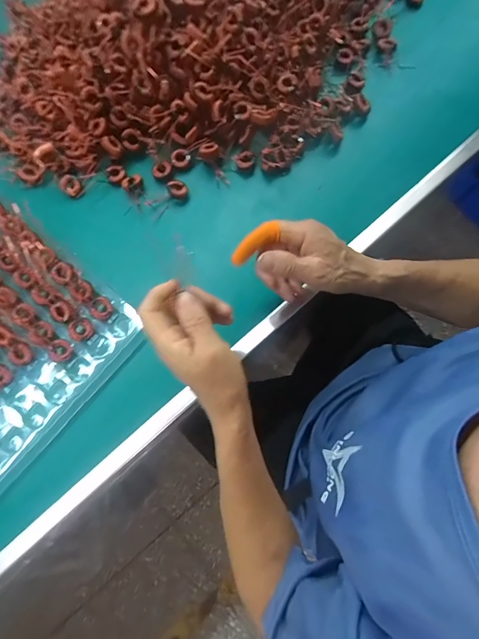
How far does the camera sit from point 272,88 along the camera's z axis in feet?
1.45

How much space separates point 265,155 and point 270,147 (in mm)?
15

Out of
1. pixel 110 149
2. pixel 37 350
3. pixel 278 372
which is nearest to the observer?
pixel 37 350

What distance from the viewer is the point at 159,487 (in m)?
1.01

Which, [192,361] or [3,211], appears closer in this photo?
[192,361]

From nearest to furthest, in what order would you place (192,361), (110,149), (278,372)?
(192,361)
(110,149)
(278,372)

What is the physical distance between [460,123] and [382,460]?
918 millimetres

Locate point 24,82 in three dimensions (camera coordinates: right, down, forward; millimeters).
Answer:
(-276, -304, 433)

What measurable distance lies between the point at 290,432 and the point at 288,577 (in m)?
0.32

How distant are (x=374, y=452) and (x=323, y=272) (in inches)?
6.36

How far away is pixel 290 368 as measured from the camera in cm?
107.4

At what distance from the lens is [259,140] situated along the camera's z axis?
47.1 centimetres

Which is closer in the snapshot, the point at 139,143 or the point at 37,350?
the point at 37,350

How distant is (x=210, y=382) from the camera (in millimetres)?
282

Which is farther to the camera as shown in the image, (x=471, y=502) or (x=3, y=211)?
(x=3, y=211)

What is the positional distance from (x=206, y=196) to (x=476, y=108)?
784 millimetres

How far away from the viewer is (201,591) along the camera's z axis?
0.97 meters

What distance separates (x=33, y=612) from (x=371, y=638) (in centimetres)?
117.0

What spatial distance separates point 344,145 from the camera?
50.9 centimetres

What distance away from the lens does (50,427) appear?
1.262 feet

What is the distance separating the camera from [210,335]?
285 millimetres

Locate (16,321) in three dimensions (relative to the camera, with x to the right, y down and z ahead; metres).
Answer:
(-0.265, 0.003, 0.399)

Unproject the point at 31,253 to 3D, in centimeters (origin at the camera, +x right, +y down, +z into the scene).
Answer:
(-25.8, -8.1, 41.7)
